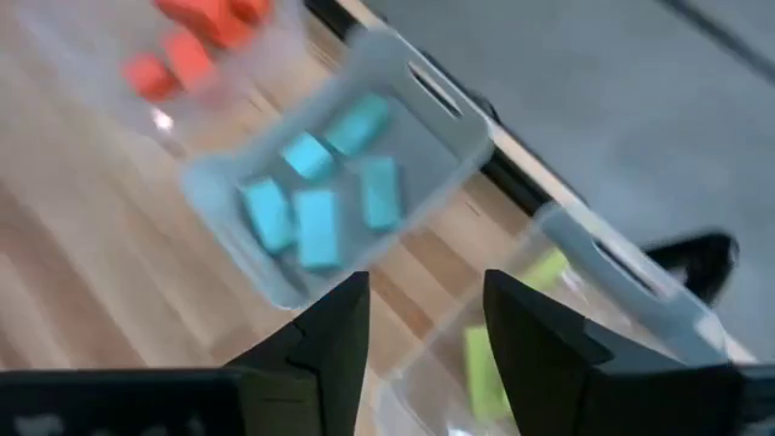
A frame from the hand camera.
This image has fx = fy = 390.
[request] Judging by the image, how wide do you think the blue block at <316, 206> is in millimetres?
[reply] 30
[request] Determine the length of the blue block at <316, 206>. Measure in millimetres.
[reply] 63
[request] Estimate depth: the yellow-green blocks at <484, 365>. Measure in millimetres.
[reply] 283
